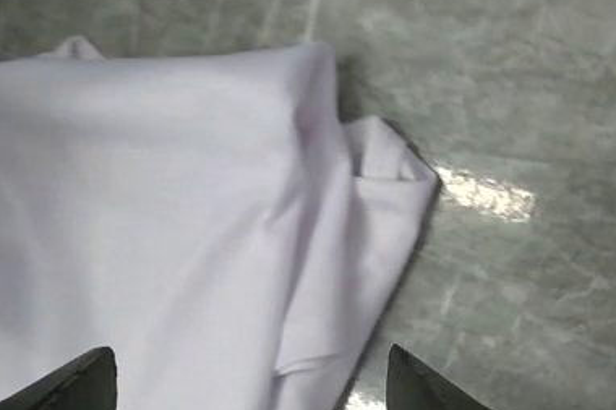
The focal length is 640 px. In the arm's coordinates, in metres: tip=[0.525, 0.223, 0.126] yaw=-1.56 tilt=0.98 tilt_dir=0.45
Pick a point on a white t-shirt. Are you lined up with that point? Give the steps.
White t-shirt: at (183, 214)
Going straight down, the gripper lands at: (411, 330)
Offset right in the picture ≈ -0.089 m
Offset up in the picture ≈ 0.044 m
Picture right, in the arm's axes = (cos(yaw), sin(yaw)) = (cos(-1.56), sin(-1.56)) = (0.011, -1.000)
Picture up, in the arm's axes = (-sin(yaw), cos(yaw)) = (1.000, 0.011)
Move = offset right × picture right + offset up × picture up = -0.089 × (0.011, -1.000) + 0.044 × (1.000, 0.011) = (0.043, 0.089) m
Target = tip + move = (0.525, 0.223) + (0.043, 0.089) = (0.568, 0.312) m
Length of the move = √(0.043² + 0.089²) = 0.099 m
Lined up (within 0.02 m)? 0.099 ≥ 0.02, so no
